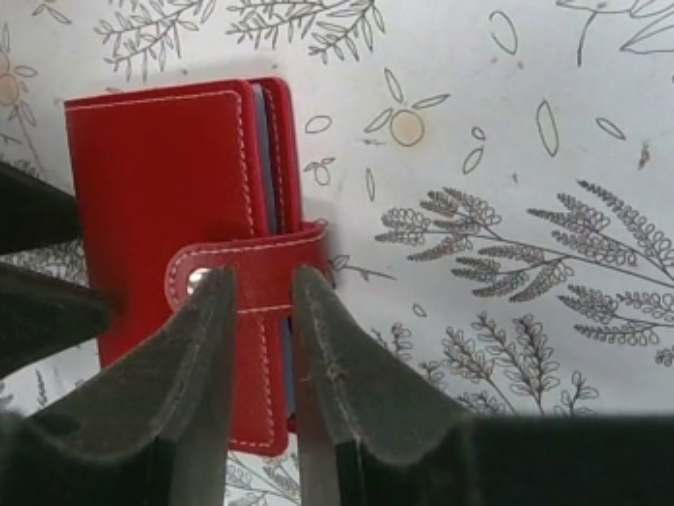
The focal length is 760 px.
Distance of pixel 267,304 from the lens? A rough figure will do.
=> Close to 8in.
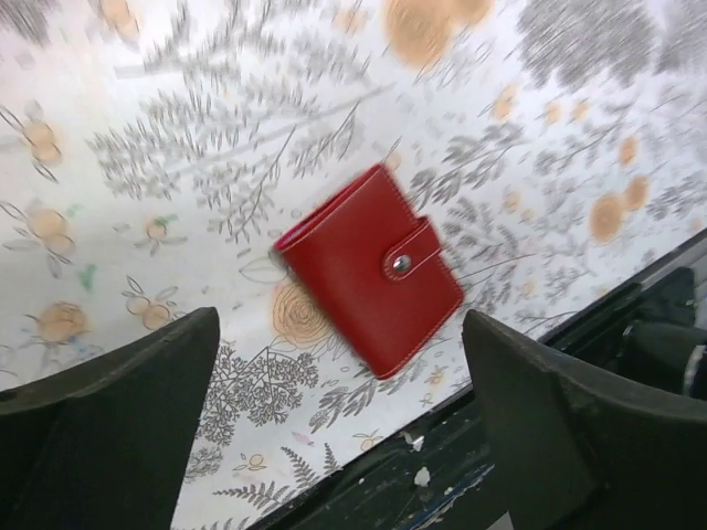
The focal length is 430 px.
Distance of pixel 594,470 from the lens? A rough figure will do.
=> Close to 3in.
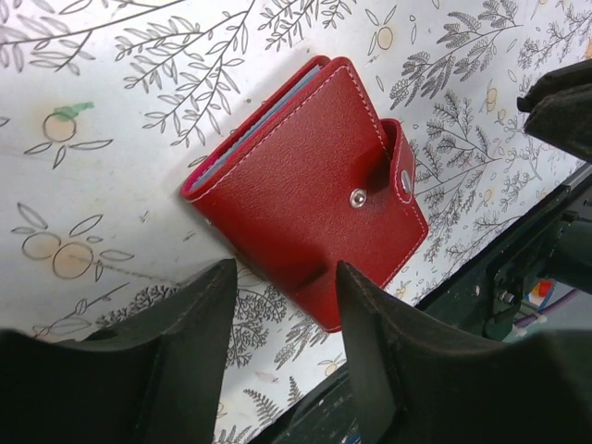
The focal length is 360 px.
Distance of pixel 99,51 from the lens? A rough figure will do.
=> Close to 4in.
